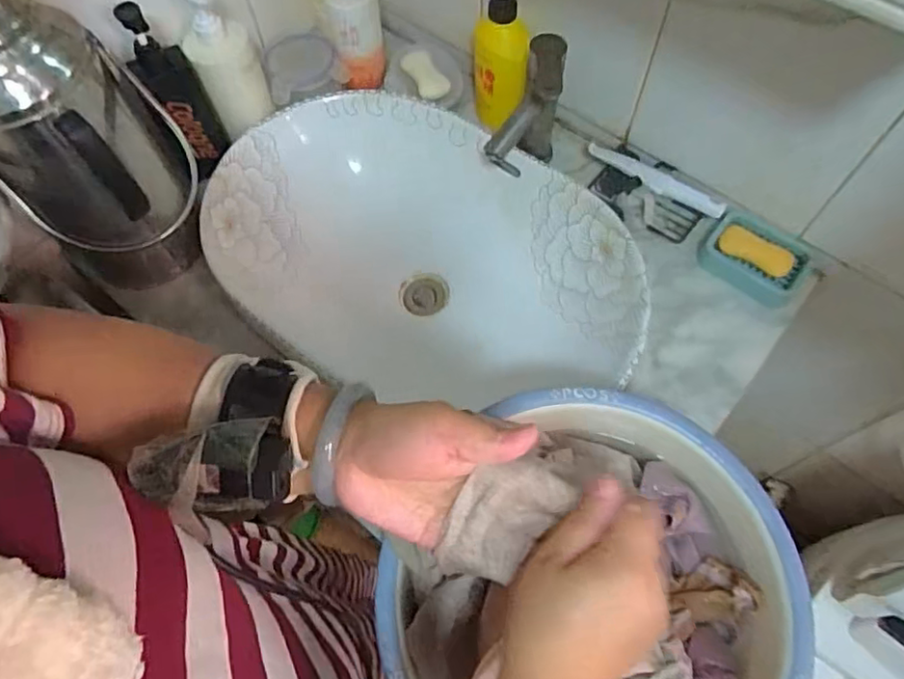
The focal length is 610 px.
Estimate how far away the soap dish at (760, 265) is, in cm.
74.9
